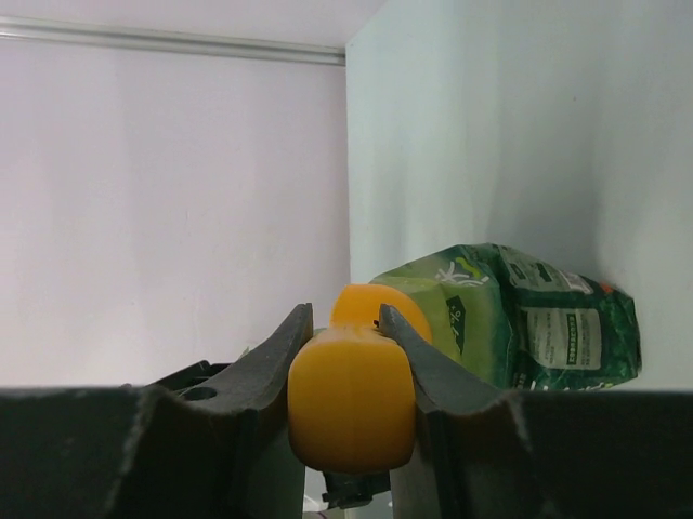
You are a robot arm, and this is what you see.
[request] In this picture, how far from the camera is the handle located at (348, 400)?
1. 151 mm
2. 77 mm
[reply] 2
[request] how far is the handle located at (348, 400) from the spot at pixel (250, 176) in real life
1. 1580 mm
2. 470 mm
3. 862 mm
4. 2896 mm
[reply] 3
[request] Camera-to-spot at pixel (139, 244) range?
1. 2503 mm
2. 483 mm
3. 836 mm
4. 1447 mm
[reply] 3
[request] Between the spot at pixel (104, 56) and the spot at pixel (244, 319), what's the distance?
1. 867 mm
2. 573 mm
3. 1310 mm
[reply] 2
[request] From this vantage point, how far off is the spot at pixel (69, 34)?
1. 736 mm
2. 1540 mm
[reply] 1
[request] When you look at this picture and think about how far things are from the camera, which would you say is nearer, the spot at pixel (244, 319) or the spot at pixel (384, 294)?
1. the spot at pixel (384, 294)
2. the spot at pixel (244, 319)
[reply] 1
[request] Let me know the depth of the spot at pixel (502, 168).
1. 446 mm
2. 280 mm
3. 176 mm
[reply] 1
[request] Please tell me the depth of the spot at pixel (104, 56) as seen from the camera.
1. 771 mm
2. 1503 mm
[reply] 1
